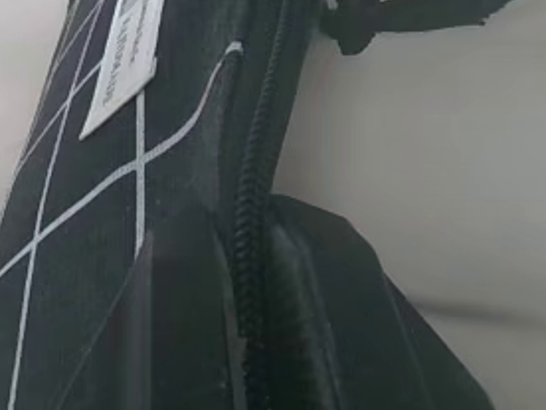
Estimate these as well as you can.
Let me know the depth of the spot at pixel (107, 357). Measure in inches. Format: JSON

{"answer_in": 2.7}

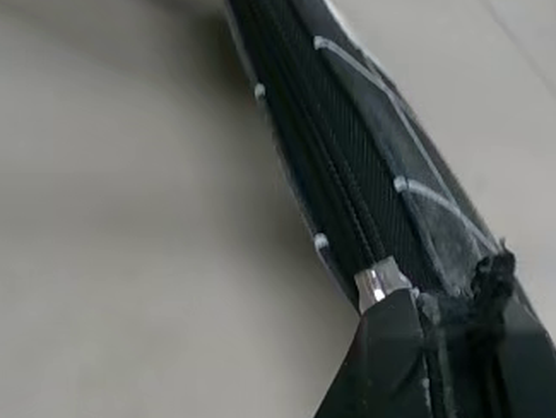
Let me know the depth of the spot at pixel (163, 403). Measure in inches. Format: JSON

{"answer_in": 5.9}

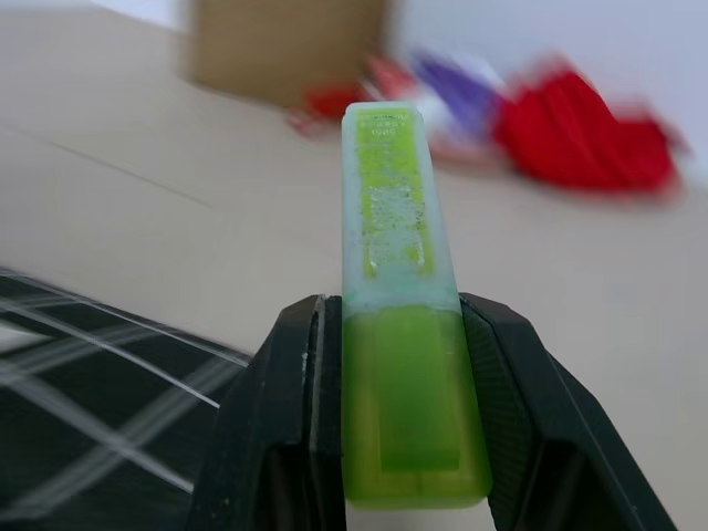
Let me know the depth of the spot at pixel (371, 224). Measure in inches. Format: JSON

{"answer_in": 3.9}

